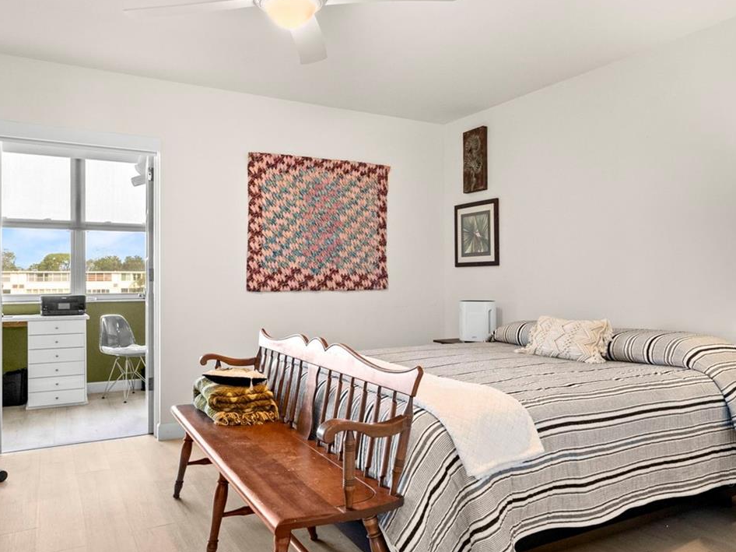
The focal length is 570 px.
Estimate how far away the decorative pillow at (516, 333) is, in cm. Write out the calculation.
Endpoints: (491, 335), (530, 335)
Physical size ≈ 28.3 cm
Size in pixels = 530 - 491 = 39 px
Depth = focal length × physical size / size in pixels = 570 × 28.3 / 39 = 413.6 cm
